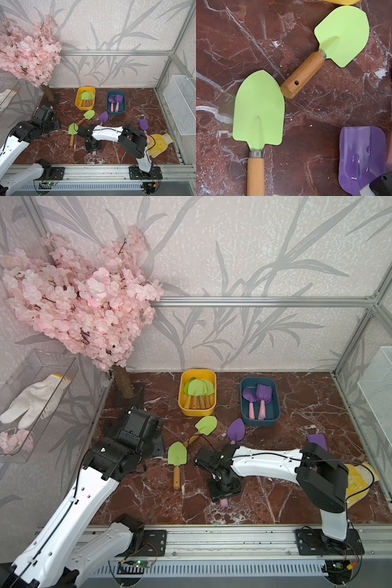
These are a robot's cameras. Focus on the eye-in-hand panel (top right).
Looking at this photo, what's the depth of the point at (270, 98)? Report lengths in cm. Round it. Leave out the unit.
33
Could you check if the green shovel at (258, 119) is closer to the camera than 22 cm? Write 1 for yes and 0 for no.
0
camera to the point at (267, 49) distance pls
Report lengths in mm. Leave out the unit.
339
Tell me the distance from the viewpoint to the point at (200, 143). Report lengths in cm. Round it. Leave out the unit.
29
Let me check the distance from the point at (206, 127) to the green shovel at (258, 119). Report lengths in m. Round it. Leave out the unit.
0.07
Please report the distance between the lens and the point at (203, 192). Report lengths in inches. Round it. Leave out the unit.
11
